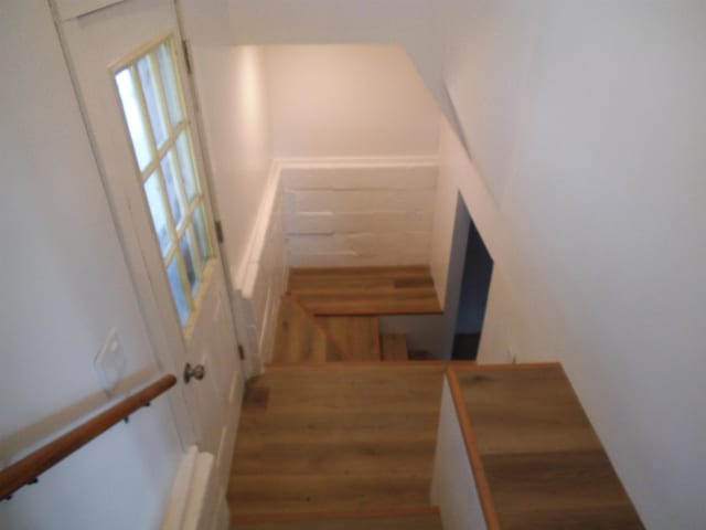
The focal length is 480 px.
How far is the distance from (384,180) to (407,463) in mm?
2810

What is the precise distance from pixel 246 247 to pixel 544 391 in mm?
2035

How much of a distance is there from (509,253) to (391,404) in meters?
1.25

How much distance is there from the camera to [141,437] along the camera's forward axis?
4.63 ft

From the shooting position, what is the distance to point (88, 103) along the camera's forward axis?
116cm

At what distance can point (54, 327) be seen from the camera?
0.98m

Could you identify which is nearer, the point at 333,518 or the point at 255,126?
the point at 333,518

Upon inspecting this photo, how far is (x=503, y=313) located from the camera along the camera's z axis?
2.54 metres

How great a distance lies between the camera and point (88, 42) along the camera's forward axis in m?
1.18

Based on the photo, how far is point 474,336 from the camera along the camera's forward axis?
551cm

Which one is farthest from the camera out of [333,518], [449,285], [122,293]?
[449,285]

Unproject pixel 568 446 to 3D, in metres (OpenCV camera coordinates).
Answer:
(0.68, 0.57, 1.51)

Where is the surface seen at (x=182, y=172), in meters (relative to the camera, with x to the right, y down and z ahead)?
(-0.72, -0.39, 2.02)

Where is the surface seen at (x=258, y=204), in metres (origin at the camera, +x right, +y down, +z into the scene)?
(-0.73, -0.46, 3.68)

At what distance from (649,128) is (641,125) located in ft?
0.11

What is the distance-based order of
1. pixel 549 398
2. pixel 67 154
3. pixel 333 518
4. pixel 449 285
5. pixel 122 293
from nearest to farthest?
pixel 67 154, pixel 122 293, pixel 549 398, pixel 333 518, pixel 449 285

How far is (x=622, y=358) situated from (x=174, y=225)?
1.61 meters

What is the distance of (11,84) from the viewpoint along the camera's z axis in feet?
2.90

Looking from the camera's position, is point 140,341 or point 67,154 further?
point 140,341

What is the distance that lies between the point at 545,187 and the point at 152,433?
1.61 meters

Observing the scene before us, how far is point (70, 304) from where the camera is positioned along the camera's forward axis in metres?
1.04

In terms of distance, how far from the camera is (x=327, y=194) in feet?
15.6

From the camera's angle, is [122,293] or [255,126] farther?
[255,126]
